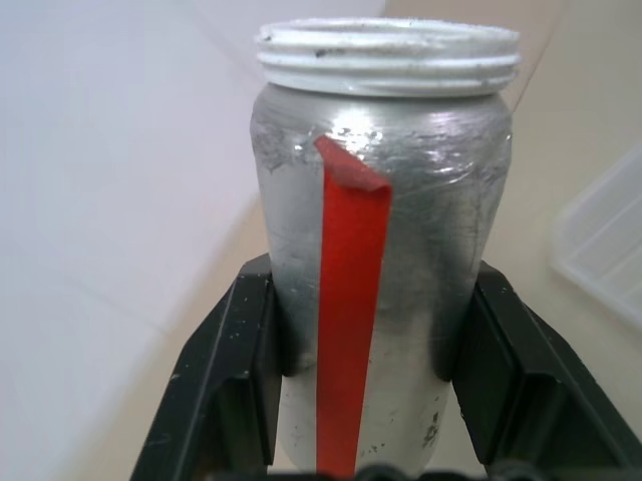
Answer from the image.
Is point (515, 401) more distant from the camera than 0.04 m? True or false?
True.
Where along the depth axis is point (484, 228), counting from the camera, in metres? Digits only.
0.065
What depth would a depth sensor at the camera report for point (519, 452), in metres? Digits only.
0.065
